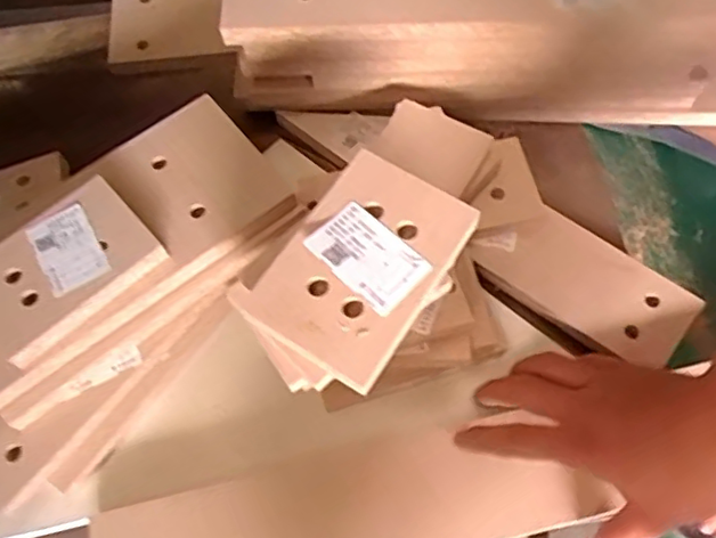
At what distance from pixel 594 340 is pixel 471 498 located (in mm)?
157

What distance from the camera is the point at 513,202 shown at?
1.807 feet

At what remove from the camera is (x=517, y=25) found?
511mm

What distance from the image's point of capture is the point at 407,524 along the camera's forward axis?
45.2 cm

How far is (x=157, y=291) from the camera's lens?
0.471 metres

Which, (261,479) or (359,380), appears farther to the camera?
(261,479)

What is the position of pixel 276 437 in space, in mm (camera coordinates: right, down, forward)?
(-61, 125, 508)

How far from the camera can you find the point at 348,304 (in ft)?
1.184

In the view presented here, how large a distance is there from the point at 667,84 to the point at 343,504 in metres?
0.433

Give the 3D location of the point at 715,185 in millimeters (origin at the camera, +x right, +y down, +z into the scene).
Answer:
(491, -115, 939)

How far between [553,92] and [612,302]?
0.613 feet

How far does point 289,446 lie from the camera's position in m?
0.505

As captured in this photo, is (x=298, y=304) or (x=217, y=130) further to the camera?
(x=217, y=130)

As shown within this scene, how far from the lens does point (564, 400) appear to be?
42.3 centimetres

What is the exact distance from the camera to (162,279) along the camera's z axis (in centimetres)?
46.9

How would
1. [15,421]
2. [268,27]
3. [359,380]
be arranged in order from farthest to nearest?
[268,27]
[15,421]
[359,380]

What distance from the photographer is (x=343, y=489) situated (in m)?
0.464

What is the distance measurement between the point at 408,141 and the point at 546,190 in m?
0.155

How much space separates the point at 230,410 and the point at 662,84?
1.461ft

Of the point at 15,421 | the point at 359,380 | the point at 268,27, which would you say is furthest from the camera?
the point at 268,27

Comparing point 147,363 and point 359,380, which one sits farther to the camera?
point 147,363

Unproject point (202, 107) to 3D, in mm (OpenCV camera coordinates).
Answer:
(-121, -126, 532)

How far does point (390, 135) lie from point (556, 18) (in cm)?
15.1
